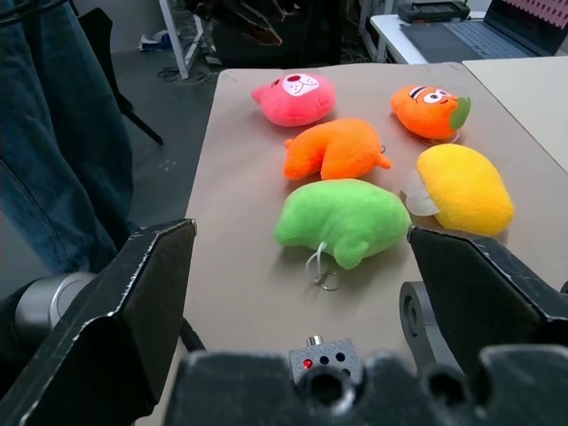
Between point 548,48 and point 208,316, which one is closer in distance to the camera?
point 208,316

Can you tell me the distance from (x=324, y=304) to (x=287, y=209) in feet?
0.263

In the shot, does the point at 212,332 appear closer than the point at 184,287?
No

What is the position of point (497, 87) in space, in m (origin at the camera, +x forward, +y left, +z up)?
(0.501, -0.314, 0.179)

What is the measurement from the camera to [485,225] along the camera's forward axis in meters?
0.287

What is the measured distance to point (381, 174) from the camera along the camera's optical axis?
368mm

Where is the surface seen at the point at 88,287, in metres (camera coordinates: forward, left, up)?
(0.062, 0.034, -0.013)

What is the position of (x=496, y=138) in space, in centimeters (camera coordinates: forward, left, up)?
(41.0, -25.5, 8.7)

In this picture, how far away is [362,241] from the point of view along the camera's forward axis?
25.7 cm

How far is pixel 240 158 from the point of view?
0.406 metres

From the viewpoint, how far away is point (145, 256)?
6.9 cm

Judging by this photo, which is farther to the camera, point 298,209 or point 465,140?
point 465,140

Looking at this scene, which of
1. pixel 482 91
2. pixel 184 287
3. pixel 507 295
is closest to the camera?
pixel 507 295

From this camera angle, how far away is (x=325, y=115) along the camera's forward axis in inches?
18.46

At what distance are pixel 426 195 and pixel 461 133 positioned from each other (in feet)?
0.512

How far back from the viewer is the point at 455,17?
107.4cm

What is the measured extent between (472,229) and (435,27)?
88.8 cm

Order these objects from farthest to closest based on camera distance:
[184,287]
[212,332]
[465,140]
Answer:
[465,140] > [212,332] > [184,287]

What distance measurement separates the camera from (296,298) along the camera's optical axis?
0.271 m

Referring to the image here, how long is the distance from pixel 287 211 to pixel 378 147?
0.411ft

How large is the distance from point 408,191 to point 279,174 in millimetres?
134

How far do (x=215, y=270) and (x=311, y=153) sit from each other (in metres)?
0.146

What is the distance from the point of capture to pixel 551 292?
0.061 metres
